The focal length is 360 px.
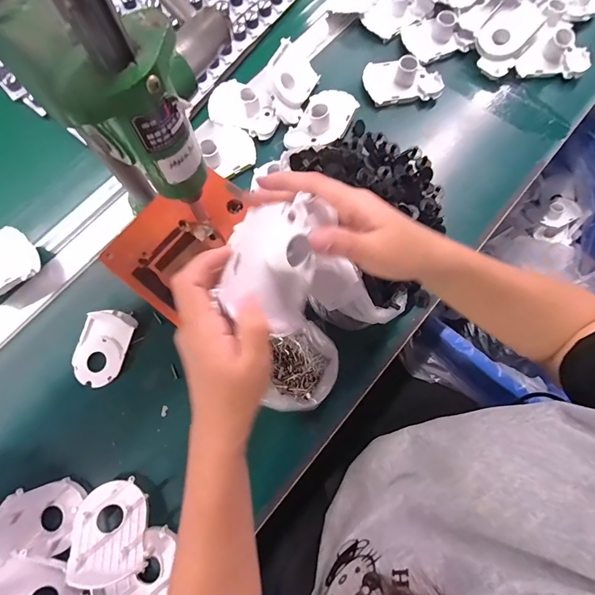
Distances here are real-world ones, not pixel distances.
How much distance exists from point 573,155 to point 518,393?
1.595 feet

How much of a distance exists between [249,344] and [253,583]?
0.21m

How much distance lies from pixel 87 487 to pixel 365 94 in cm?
57.5

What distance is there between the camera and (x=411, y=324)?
41.0 centimetres

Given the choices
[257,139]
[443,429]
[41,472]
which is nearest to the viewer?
[443,429]

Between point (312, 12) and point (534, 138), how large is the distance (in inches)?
14.77

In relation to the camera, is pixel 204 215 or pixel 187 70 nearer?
pixel 187 70

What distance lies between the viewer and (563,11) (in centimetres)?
47.8

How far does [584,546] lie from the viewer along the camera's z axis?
7.40 inches

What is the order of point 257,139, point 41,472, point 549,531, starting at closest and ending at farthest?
point 549,531, point 41,472, point 257,139

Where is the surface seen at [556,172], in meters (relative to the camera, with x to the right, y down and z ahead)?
(0.517, -0.250, 0.713)

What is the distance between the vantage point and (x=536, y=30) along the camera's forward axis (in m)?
0.47

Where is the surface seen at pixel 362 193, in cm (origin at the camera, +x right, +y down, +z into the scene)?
(4.6, -7.4, 25.2)

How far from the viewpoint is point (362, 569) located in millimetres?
261

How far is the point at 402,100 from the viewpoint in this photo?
1.597 ft

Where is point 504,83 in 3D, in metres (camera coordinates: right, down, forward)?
(0.286, -0.297, 0.494)

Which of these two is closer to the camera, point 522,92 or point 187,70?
point 187,70

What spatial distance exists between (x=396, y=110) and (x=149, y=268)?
0.40m

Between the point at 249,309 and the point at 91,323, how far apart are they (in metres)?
0.27

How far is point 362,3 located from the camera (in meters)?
0.52

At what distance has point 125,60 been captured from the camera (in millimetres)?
177

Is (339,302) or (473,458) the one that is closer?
(473,458)

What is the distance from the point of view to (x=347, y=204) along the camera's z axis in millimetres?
251
